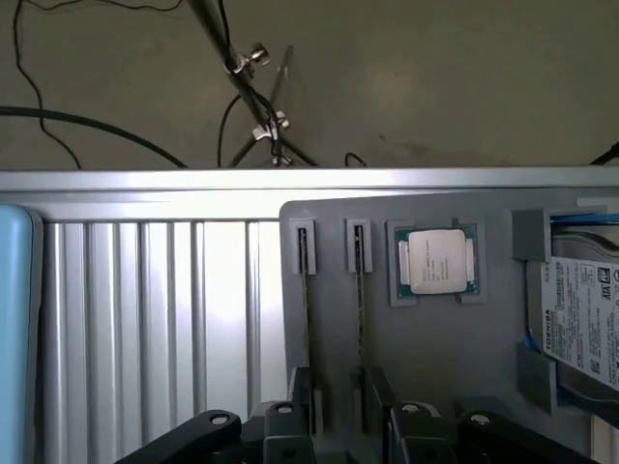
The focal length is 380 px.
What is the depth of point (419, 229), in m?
0.255
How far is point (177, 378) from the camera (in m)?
0.279
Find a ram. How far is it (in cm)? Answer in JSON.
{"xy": [360, 291], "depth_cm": 25.7}
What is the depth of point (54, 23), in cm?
115.8
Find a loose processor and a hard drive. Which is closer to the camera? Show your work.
Loose processor: at (437, 262), depth ≈ 25.1 cm
Hard drive: at (580, 320), depth ≈ 20.5 cm
Comparison: 20.5 < 25.1
Closer to the camera: hard drive
